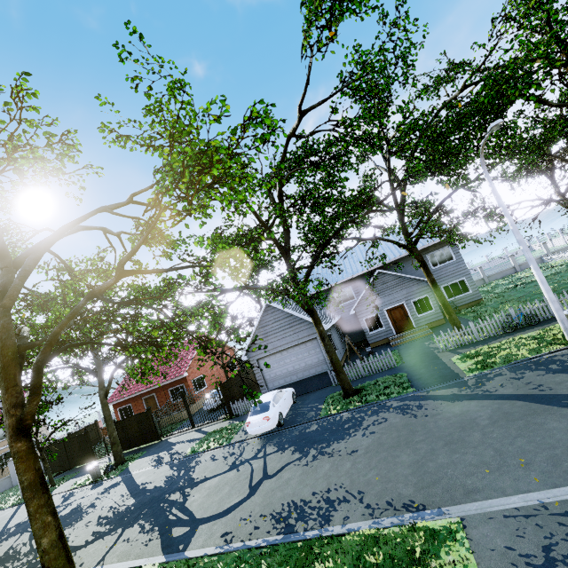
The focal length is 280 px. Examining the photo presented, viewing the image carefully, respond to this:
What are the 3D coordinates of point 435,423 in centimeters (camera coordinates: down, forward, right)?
(461, 937, 499)

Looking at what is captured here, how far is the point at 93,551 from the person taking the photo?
9969 mm

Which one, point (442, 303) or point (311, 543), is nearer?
point (311, 543)

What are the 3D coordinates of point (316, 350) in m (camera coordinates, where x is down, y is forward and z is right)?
(4.67, 20.05, 2.29)

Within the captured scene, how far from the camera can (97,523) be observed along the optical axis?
12102 mm

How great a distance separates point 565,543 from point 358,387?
11.3m

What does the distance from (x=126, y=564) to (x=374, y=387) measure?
449 inches

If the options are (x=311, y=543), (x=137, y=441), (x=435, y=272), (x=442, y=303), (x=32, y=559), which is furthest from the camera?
(x=435, y=272)

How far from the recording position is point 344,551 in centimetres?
589

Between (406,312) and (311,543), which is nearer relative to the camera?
(311,543)

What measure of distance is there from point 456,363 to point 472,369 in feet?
4.03

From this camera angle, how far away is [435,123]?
1292 cm

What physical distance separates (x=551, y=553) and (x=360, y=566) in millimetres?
3141

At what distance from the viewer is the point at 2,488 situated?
87.2ft

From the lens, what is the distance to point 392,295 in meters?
23.1

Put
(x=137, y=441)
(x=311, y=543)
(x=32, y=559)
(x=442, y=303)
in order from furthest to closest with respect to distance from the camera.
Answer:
(x=137, y=441) > (x=442, y=303) > (x=32, y=559) > (x=311, y=543)

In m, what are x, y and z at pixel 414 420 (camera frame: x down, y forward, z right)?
(4.85, 10.11, 4.66)

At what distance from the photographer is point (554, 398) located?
27.0 feet

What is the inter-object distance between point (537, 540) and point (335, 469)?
5.35 metres

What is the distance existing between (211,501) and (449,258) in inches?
961

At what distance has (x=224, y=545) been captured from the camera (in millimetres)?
7672

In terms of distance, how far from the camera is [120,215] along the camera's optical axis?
10.4m

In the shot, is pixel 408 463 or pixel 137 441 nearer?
pixel 408 463
